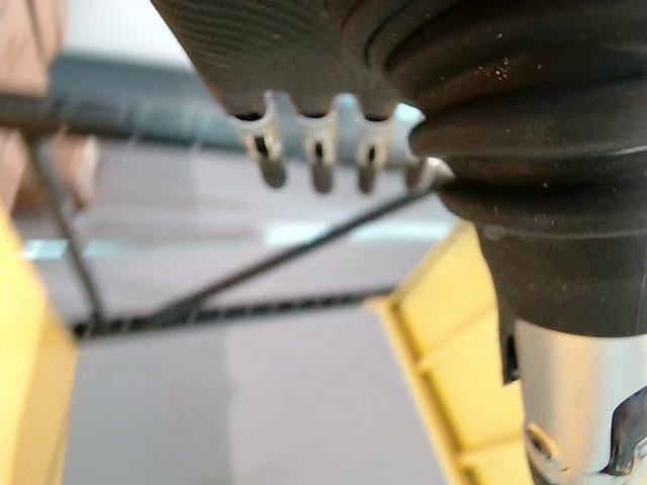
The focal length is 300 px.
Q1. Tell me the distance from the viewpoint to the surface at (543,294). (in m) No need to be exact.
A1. ~0.06 metres

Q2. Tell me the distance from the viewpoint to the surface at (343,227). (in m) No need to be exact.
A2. ~0.55 metres

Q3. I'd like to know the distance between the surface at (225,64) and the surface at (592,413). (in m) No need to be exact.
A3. ~0.12 metres

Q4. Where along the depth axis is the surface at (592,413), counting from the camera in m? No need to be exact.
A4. ~0.06 metres

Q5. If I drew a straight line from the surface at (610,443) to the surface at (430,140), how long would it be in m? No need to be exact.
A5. ~0.08 metres

